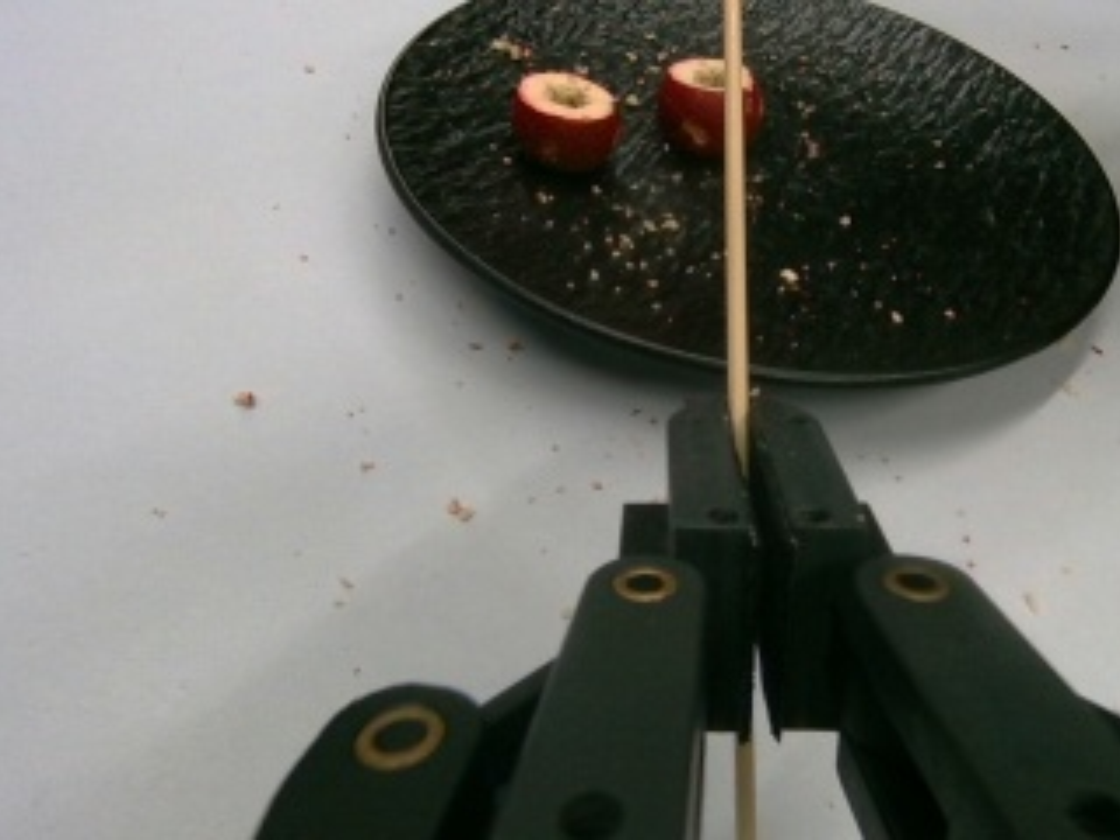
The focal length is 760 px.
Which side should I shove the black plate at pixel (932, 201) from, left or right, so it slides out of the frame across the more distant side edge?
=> right
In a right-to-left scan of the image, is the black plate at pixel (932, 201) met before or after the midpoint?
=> before
